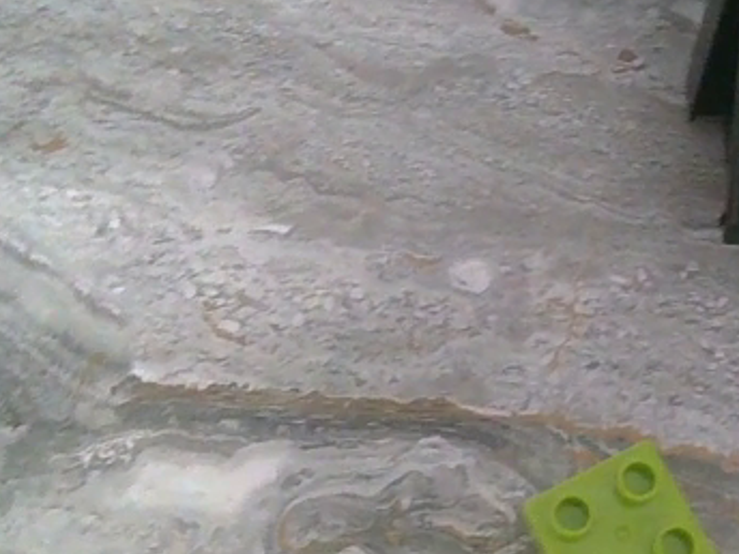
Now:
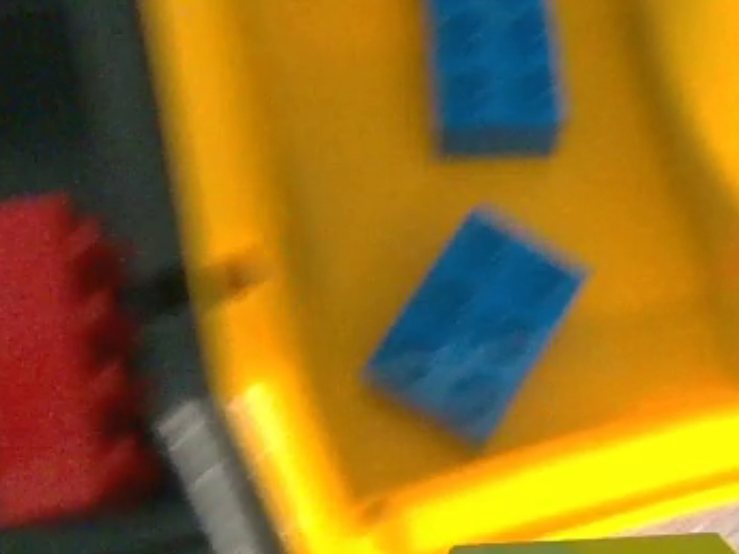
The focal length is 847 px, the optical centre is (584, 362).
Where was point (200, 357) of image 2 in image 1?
out of view
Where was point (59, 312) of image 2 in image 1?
out of view
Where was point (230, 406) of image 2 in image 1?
out of view
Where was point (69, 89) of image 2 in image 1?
out of view
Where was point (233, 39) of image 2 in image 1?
out of view
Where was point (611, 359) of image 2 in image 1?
out of view
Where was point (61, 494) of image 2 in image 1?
out of view
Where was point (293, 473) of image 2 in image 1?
out of view
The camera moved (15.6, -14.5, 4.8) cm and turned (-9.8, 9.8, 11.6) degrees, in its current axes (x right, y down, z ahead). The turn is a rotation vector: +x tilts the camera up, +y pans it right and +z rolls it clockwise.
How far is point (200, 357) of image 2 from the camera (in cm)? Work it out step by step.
Match in image 1: out of view, so can't triangulate
Depth ≈ 12.7 cm
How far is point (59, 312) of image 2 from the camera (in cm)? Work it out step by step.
Match in image 1: out of view, so can't triangulate
Depth ≈ 16.7 cm
